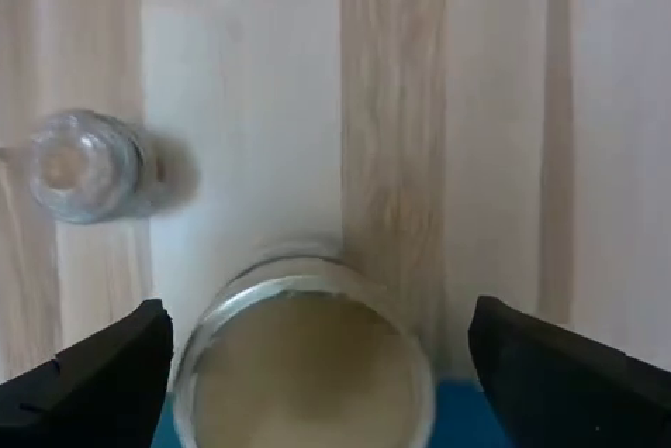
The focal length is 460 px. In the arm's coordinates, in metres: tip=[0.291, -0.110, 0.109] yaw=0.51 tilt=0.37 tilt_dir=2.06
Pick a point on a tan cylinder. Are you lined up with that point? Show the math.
Tan cylinder: at (304, 375)
Spot straight below the gripper: (320, 324)
Offset right in the picture ≈ -0.004 m
Offset up in the picture ≈ -0.011 m
Picture right, in the arm's axes = (cos(yaw), sin(yaw)) = (cos(0.51), sin(0.51)) = (0.873, 0.488)
Picture up, in the arm's axes = (-sin(yaw), cos(yaw)) = (-0.488, 0.873)
Move = offset right * picture right + offset up * picture up = -0.004 * (0.873, 0.488) + (-0.011) * (-0.488, 0.873) = (0.002, -0.012) m
Target = tip + move = (0.291, -0.110) + (0.002, -0.012) = (0.293, -0.122) m
Distance to move = sqrt(0.002^2 + (-0.012)^2) = 0.012 m
Lined up (within 0.02 m)? 0.012 < 0.02, so yes
